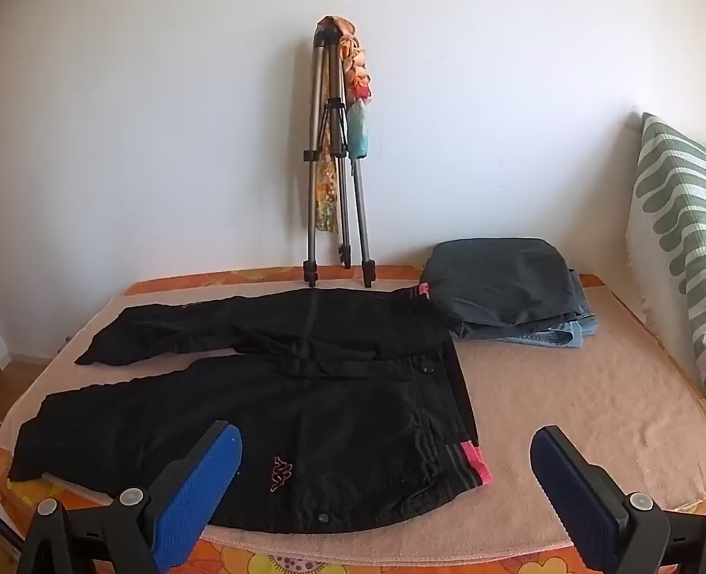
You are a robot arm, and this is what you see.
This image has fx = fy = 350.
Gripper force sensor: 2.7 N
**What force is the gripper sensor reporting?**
2.7 N

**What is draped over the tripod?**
A colorful scarf or cloth

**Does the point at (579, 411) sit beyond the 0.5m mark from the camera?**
No

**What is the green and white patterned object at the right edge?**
A cushion or pillow

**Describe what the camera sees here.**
A pair of black trousers lies spread out on a pinkish cloth covering a flat surface, with some folded clothes beside it. A tripod with a colorful scarf hanging from it stands at the back against a white wall, and a green and white patterned cushion is at the right. Two blue-padded gripper fingers reach in from the bottom of the view.

